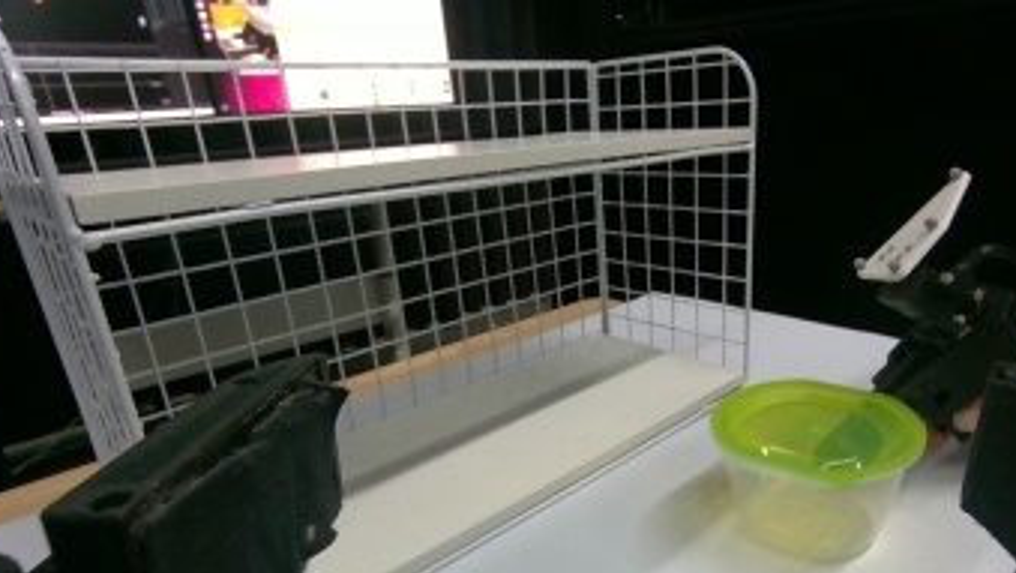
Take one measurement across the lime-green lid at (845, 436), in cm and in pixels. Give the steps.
True size ≈ 10.3 cm
Endpoints: (715, 412), (922, 450)
Apparent size = √((922 - 715)² + (450 - 412)²) = 210 px
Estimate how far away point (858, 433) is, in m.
0.35
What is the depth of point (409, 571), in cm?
32.4
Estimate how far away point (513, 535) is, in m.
0.36
